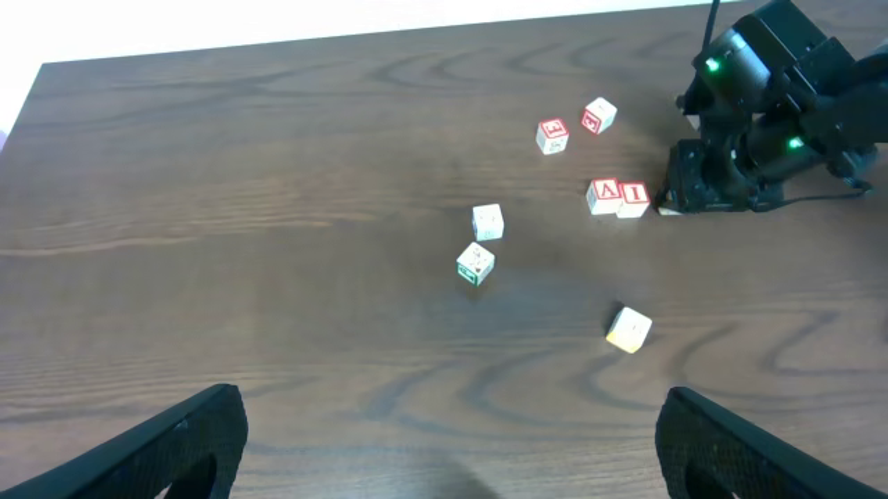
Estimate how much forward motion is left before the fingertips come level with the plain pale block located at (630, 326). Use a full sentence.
Only counting the approach direction, the plain pale block located at (630, 326) is forward of the fingertip plane by 297 mm.
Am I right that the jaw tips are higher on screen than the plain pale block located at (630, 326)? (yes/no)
No.
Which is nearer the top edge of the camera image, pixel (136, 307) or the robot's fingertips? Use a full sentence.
Pixel (136, 307) is closer to the top edge than the robot's fingertips.
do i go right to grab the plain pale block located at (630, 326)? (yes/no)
yes
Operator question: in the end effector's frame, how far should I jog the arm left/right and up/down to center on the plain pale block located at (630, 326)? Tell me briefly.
You'd move 182 mm right and 193 mm down.
